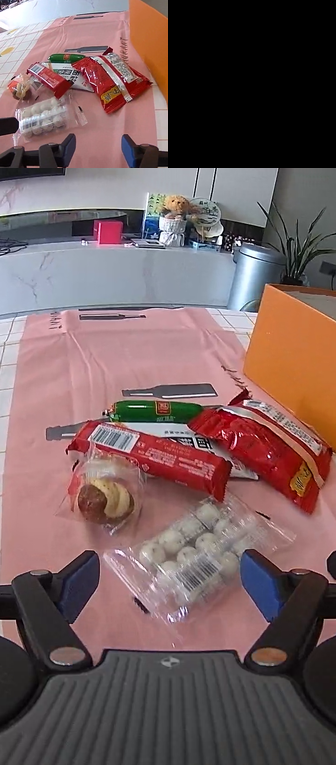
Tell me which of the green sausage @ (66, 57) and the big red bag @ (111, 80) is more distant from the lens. The green sausage.
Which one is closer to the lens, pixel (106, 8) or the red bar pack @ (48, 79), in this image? The red bar pack @ (48, 79).
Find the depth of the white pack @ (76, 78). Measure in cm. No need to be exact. 27 centimeters.
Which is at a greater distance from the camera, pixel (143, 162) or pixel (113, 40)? Pixel (113, 40).
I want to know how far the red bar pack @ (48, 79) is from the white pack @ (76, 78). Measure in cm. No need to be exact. 5 centimeters.
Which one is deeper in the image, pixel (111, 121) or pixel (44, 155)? Pixel (111, 121).
